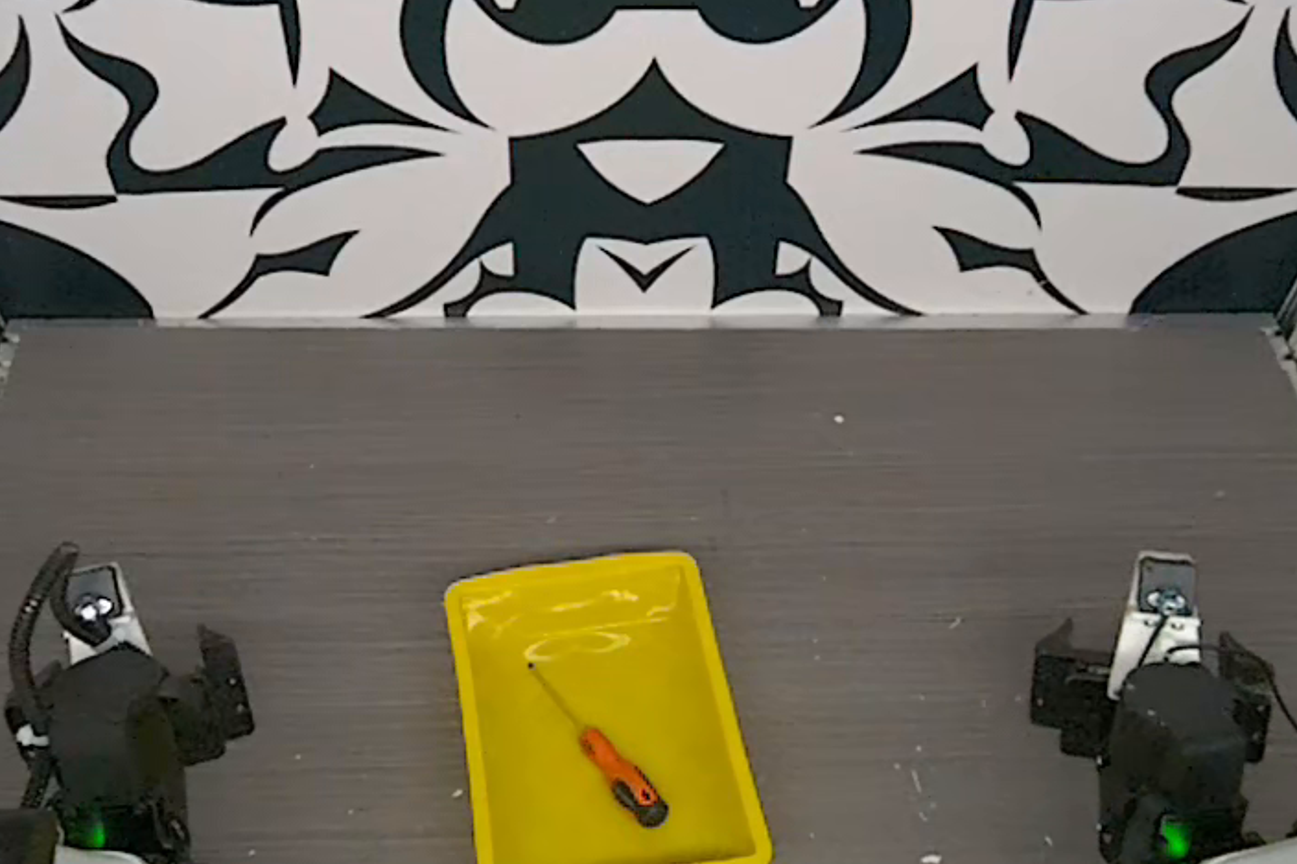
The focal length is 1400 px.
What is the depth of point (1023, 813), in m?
0.938
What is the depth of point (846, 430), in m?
1.178
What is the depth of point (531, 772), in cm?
96.4
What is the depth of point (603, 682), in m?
0.999
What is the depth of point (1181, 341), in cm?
124.5
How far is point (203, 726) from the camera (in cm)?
87.7
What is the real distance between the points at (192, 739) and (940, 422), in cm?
67.0
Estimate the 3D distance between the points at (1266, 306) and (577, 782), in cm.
79.8
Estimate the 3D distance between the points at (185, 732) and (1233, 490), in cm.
83.1
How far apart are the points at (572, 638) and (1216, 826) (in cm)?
44.6
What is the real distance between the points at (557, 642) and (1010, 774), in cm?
32.8
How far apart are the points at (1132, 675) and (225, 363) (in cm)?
83.3
